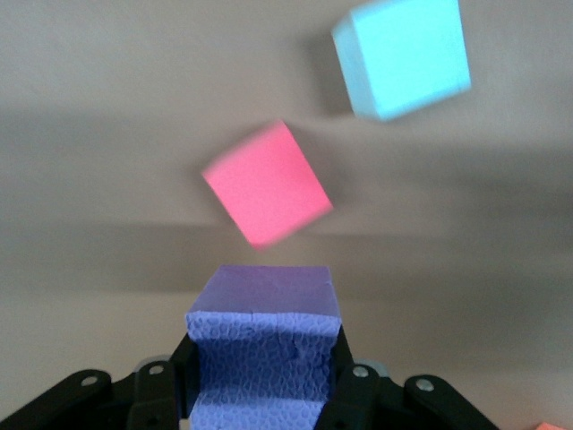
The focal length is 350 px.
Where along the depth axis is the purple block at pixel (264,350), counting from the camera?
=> 133 mm
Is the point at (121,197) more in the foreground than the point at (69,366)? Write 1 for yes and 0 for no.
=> 1
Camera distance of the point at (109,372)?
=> 321 mm
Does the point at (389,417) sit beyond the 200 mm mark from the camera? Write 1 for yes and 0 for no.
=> 0
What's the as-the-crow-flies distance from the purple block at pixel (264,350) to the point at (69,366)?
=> 279 mm
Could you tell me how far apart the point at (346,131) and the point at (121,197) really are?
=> 182 mm
